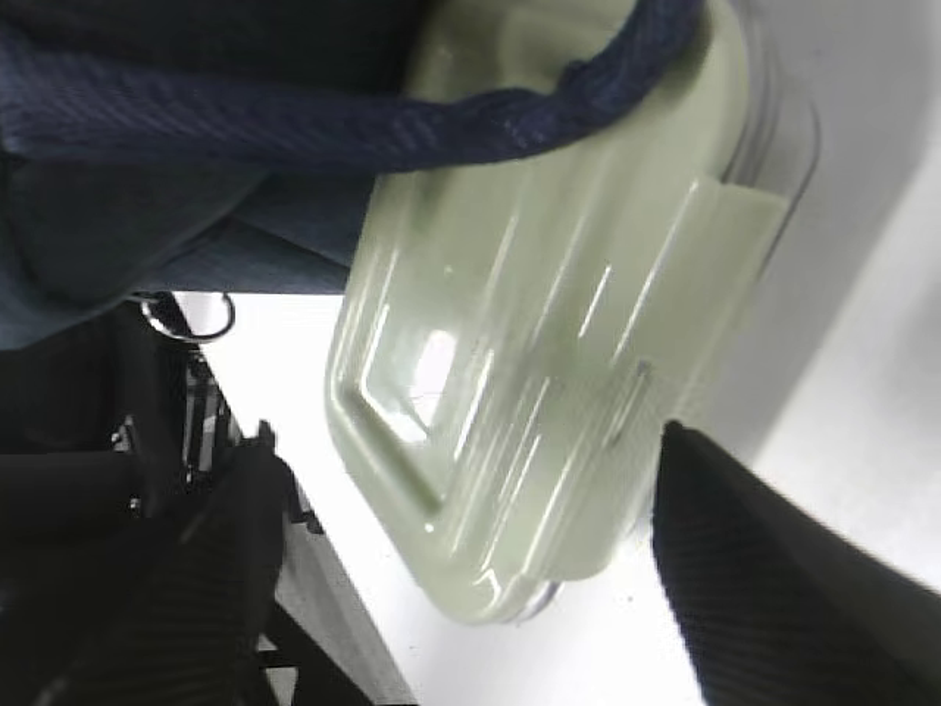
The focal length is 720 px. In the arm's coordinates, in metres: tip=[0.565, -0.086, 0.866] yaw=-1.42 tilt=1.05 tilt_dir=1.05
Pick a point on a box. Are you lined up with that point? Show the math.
Box: pixel (560, 322)
Where the gripper would land if lowered vertically: (602, 469)
Gap right in the picture ≈ -0.003 m
Gap up in the picture ≈ 0.029 m
Picture right, in the arm's axes = (cos(yaw), sin(yaw)) = (cos(-1.42), sin(-1.42)) = (0.150, -0.989)
Picture up, in the arm's axes = (-sin(yaw), cos(yaw)) = (0.989, 0.150)
Move = gap right × picture right + gap up × picture up = -0.003 × (0.150, -0.989) + 0.029 × (0.989, 0.150) = (0.028, 0.007) m
Goal = tip + move = (0.565, -0.086) + (0.028, 0.007) = (0.593, -0.079) m
Length of the move = √(0.028² + 0.007²) = 0.029 m
Lined up (within 0.02 m)? 0.029 ≥ 0.02, so no
